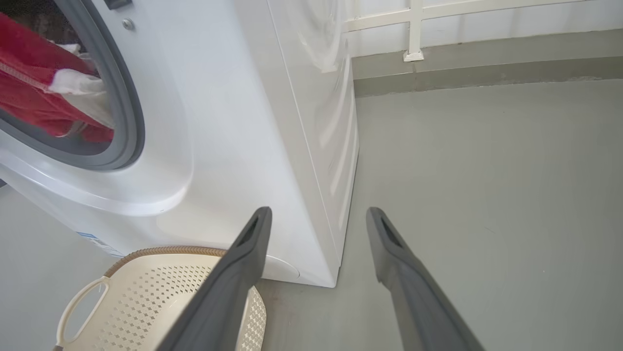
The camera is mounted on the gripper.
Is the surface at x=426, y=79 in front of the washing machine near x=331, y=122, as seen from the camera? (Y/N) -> N
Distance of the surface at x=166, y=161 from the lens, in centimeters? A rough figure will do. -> 28
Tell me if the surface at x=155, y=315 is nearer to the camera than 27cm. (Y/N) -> N
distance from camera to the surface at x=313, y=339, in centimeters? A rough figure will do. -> 36
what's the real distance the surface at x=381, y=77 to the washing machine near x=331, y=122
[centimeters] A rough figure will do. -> 54
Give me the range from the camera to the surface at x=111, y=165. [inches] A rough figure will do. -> 12
